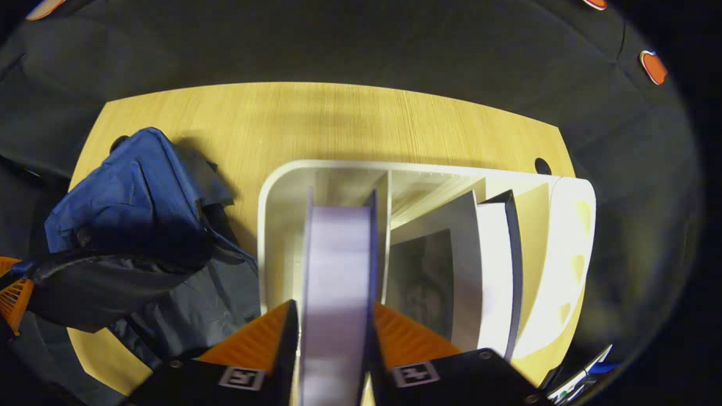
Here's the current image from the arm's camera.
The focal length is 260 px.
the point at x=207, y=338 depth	23 centimeters
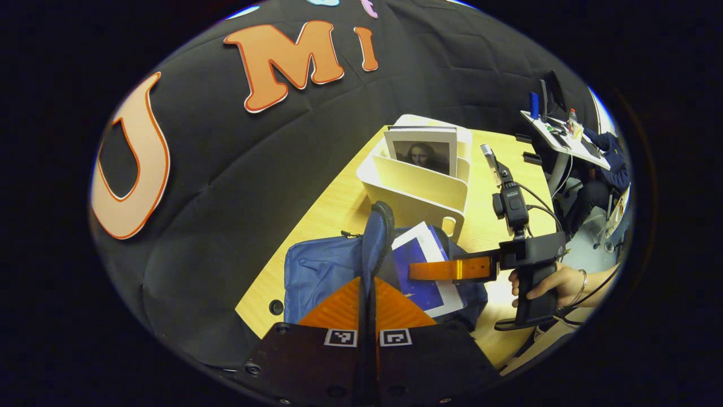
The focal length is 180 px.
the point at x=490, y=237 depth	37 centimeters
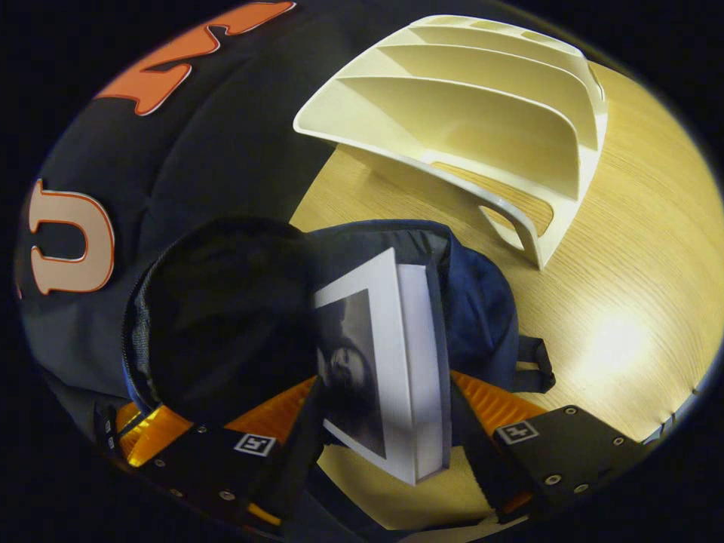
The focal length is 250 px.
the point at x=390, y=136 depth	27 centimeters
